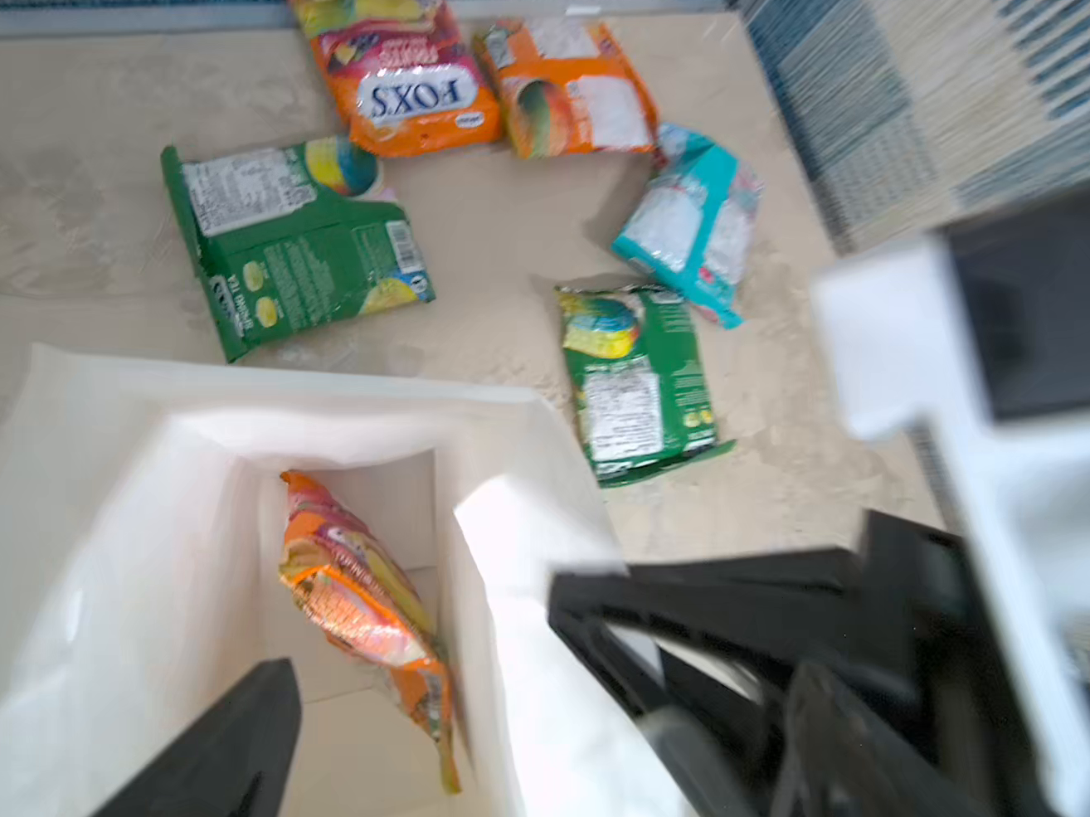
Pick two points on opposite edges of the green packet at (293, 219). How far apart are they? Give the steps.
Real size: about 12.2 cm
Edge pixels: (272, 149), (326, 324)
Size in pixels = sqrt((326 - 272)^2 + (324 - 149)^2) = 183 px
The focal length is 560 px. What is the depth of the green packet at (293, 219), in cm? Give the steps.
Distance = focal length * real size / size in pixels = 560 * 12.2 / 183 = 37.3 cm
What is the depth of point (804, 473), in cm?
51.3
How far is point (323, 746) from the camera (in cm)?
34.1
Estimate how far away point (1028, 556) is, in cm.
8.9
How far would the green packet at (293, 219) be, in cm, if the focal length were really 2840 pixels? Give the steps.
Distance = focal length * real size / size in pixels = 2840 * 12.2 / 183 = 189.3 cm
